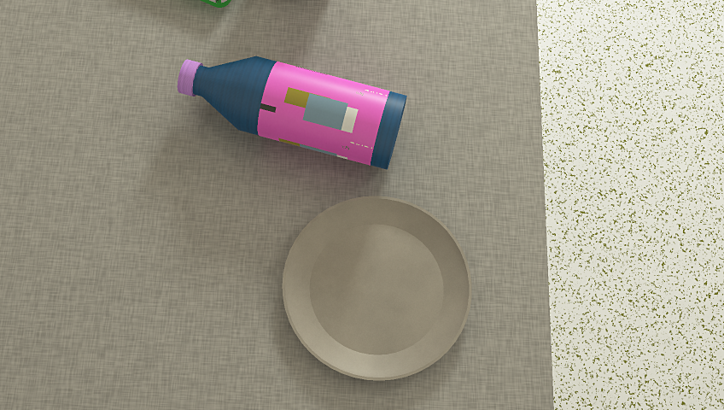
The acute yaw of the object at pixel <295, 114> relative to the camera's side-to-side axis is 15°.
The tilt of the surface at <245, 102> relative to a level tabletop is 40°.
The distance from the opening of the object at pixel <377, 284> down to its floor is 1.0 centimetres.
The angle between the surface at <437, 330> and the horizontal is 22°.
